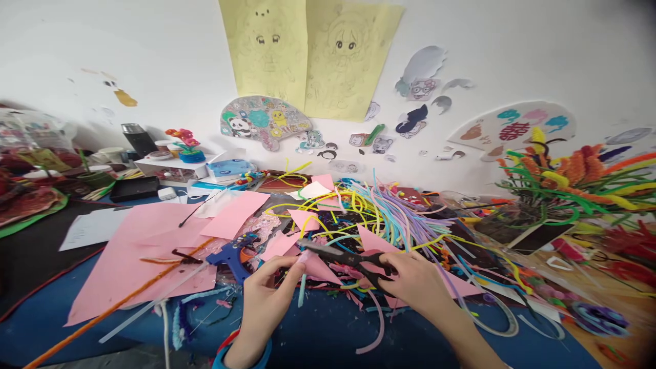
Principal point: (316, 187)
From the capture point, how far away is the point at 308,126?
0.539m

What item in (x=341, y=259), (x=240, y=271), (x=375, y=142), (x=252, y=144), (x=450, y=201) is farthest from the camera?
(x=450, y=201)

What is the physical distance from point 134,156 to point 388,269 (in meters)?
1.039

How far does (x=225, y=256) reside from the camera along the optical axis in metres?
0.321

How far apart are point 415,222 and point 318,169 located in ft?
1.359

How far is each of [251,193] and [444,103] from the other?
0.669 meters

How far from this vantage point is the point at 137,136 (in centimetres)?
60.3

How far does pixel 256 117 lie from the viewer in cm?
53.9

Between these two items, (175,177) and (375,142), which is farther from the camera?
(175,177)

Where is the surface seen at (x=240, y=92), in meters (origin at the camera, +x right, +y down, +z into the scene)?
(-0.228, -0.382, 0.489)

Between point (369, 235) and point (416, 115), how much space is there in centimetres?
48.7

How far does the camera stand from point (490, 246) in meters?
0.458

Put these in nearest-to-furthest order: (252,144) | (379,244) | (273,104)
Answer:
(379,244)
(273,104)
(252,144)

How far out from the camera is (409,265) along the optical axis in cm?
23.7

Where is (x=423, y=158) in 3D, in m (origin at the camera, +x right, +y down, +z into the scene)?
(0.396, -0.145, 0.597)

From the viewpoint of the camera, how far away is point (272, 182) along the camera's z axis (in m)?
0.633

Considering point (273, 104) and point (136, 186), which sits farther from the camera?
point (136, 186)

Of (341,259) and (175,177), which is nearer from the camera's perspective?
(341,259)

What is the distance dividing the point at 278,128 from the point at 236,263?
524 millimetres

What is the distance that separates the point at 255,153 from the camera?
2.147 feet

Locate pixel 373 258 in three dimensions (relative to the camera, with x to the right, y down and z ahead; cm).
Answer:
(9.4, 15.1, 26.4)

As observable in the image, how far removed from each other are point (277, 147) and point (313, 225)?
1.345 ft

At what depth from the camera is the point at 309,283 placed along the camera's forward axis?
31.3cm
